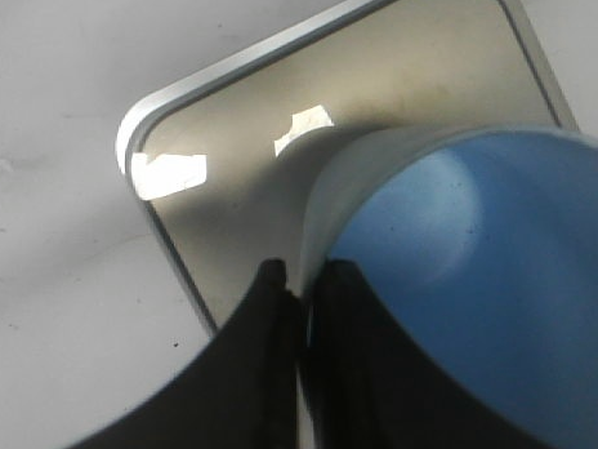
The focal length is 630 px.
Q1. Estimate, in the real 3D scene, the distance from pixel x=34, y=192 to pixel x=387, y=385.
A: 54.4 centimeters
B: 32.1 centimeters
C: 18.9 centimeters
A1. C

Q2. distance from camera to pixel x=34, y=192?
A: 23.3 centimeters
B: 43.8 centimeters
A2. A

Q3. Okay, how far behind pixel x=387, y=385 does pixel x=226, y=294 sit?
A: 23.1 centimeters
B: 12.8 centimeters
C: 3.9 centimeters
D: 7.1 centimeters
A3. B

Q4. Camera-to-pixel x=481, y=447 range?
A: 1.2 centimeters
B: 6.7 centimeters
C: 2.1 centimeters
D: 3.7 centimeters
A4. B

Q5. Report the point-to-point distance between pixel x=556, y=59 and pixel x=173, y=35.
A: 7.4 centimeters
B: 30.2 centimeters
C: 14.9 centimeters
D: 61.2 centimeters
A5. C

Q6. From the camera, how far is pixel x=556, y=59?
A: 24.5 centimeters
B: 15.1 centimeters
C: 39.9 centimeters
D: 64.9 centimeters
A6. A

Q7. Work out how far pixel x=481, y=447 is from pixel x=226, y=294.
A: 6.9 centimeters
B: 14.7 centimeters
C: 3.2 centimeters
D: 1.5 centimeters
A7. B

Q8. Could you estimate how far pixel x=173, y=35 is from the camera?
A: 15.6 centimeters
B: 22.7 centimeters
C: 10.7 centimeters
D: 33.1 centimeters
A8. B

